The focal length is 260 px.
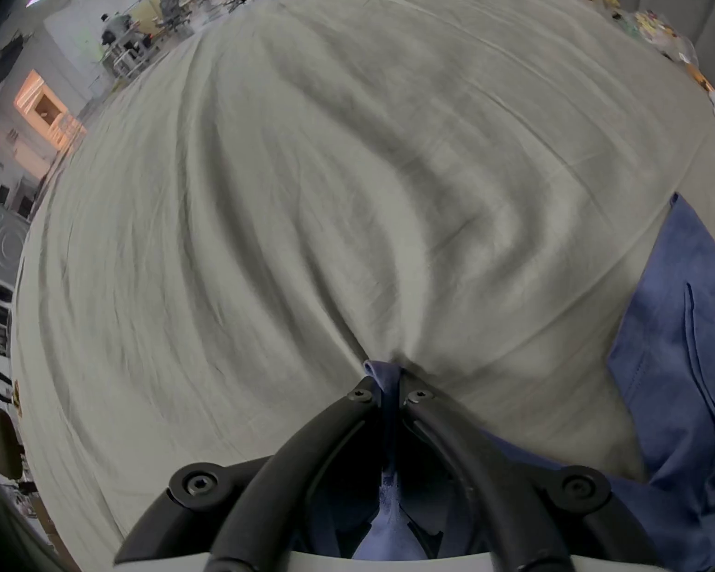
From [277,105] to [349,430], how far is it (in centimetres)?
19.1

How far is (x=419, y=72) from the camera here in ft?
0.439

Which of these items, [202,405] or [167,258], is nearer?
[202,405]

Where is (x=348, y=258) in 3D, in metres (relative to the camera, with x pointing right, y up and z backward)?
(-0.004, 0.011, -0.109)

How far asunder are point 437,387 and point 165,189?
0.211 metres

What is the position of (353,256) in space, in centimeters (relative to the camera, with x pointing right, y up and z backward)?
(-0.2, 1.2, -10.9)

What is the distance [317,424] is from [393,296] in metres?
0.055

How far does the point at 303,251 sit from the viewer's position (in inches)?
4.50

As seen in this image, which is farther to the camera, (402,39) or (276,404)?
(402,39)

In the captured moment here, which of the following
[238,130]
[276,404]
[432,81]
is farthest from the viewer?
[238,130]

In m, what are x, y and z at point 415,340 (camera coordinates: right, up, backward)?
(0.022, -0.021, -0.097)

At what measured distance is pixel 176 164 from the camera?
0.518 feet

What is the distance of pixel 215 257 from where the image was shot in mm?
124

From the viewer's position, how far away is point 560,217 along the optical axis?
0.094m

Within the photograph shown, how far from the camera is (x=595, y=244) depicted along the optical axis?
8.7 cm

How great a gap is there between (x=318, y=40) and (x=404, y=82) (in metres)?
0.125

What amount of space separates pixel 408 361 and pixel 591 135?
17.3cm

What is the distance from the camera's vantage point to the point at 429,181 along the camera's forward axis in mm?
111

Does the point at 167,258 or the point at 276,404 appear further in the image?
the point at 167,258

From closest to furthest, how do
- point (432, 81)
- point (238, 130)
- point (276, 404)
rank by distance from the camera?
point (276, 404)
point (432, 81)
point (238, 130)

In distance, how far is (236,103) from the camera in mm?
163

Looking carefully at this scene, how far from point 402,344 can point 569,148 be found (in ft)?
0.461

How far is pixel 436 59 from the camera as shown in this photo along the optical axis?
0.136 metres
